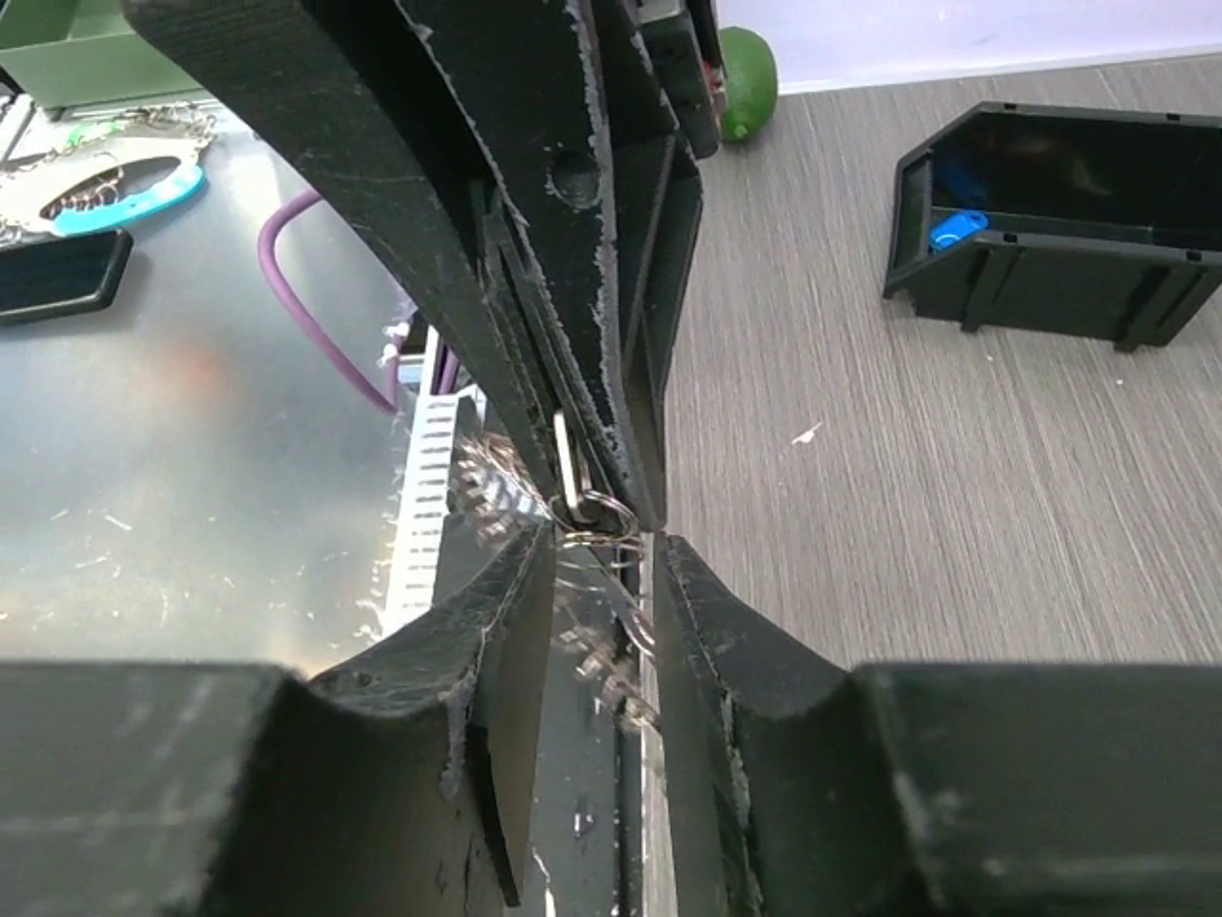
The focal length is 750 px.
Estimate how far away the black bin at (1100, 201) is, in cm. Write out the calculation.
Actual size ≈ 13.2 cm
Edge pixels: (1049, 330), (1064, 107)
Apparent size = √((1064 - 1049)² + (330 - 107)²) = 224 px
Distance from the camera = focal length × actual size / apparent size = 750 × 13.2 / 224 = 44.2 cm
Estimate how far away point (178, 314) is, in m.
0.540
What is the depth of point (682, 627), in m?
0.094
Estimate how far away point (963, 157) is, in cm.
47.9
